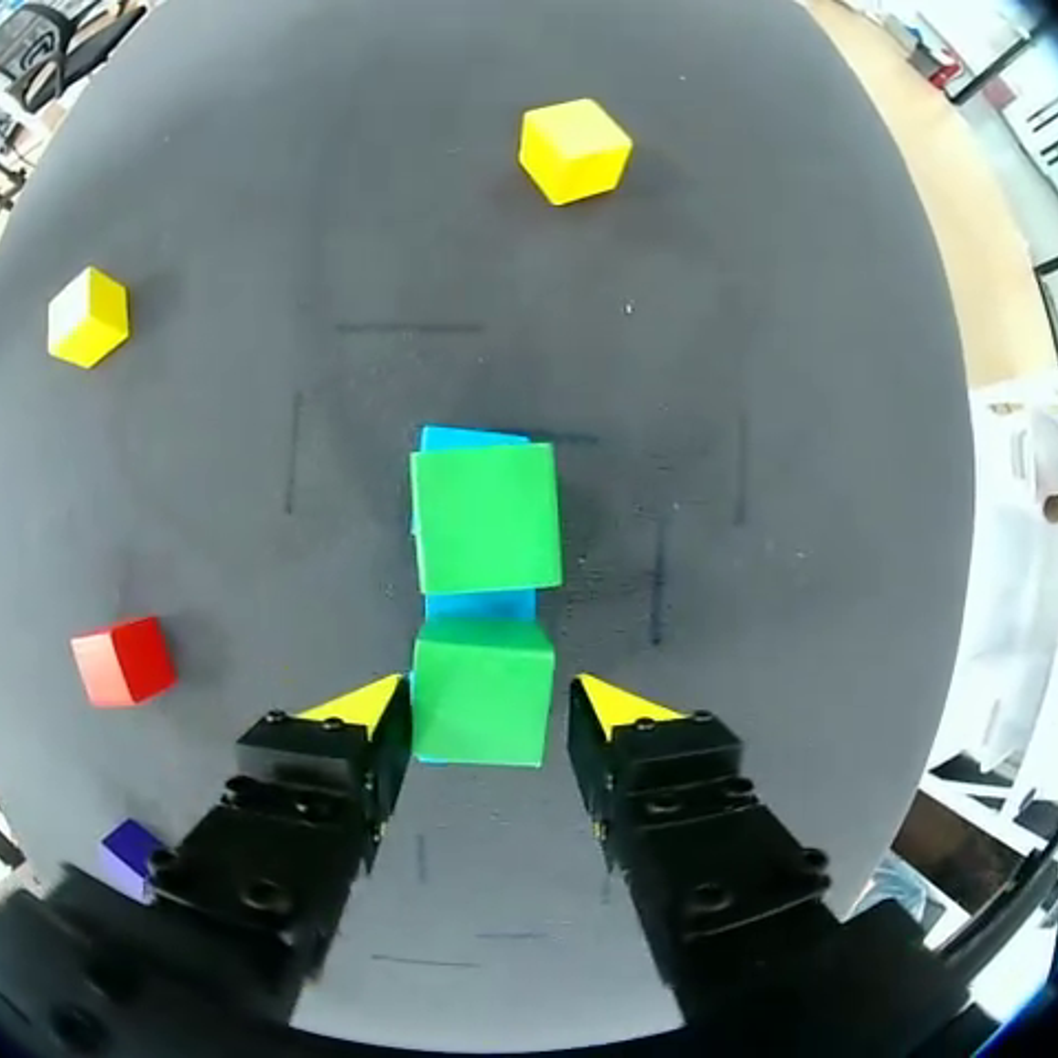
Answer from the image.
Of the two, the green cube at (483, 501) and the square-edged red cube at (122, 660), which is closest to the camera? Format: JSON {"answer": "green cube"}
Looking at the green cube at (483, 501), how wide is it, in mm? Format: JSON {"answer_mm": 28}
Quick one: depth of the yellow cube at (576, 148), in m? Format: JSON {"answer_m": 0.123}
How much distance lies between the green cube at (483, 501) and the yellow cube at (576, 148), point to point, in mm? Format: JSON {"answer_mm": 131}
